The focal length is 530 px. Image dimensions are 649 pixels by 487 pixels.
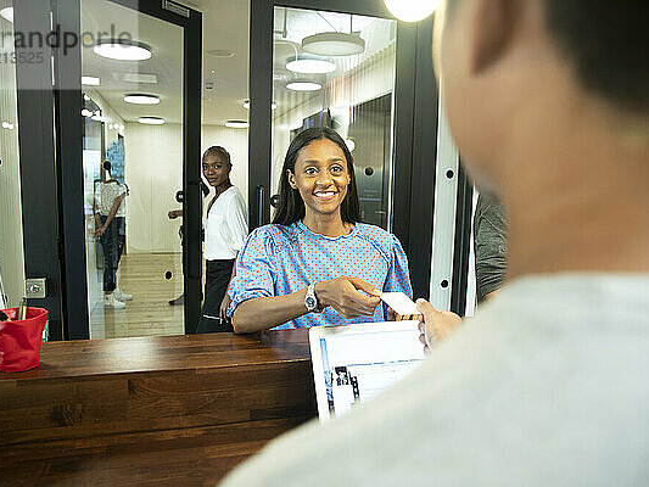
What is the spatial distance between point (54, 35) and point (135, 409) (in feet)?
5.94

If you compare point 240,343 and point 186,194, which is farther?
point 186,194

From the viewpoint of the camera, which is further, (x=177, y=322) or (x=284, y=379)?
(x=177, y=322)

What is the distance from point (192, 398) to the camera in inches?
45.0

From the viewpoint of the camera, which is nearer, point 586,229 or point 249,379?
point 586,229

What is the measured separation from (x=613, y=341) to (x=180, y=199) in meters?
2.94

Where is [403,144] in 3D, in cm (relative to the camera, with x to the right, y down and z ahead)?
(43, -54, 287)

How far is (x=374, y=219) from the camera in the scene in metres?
2.93

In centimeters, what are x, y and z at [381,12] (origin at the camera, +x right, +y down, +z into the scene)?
(30, -121, 275)

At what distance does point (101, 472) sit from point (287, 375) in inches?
16.8

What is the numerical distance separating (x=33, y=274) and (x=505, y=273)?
244 cm

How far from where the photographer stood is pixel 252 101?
260 centimetres

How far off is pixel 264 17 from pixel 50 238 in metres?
1.43

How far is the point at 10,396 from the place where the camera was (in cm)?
105

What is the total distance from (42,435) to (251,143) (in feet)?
5.98

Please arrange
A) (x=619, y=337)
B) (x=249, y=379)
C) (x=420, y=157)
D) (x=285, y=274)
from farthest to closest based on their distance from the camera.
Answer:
1. (x=420, y=157)
2. (x=285, y=274)
3. (x=249, y=379)
4. (x=619, y=337)

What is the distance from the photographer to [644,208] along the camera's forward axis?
24cm

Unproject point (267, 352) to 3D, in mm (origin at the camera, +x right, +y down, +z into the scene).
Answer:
(-141, 268, 1292)

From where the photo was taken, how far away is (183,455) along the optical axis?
3.41 feet

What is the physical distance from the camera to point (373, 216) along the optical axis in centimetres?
293

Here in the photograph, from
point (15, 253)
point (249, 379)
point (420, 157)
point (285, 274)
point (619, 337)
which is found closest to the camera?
point (619, 337)

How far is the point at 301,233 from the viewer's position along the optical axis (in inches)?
77.7

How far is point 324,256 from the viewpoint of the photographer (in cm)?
193
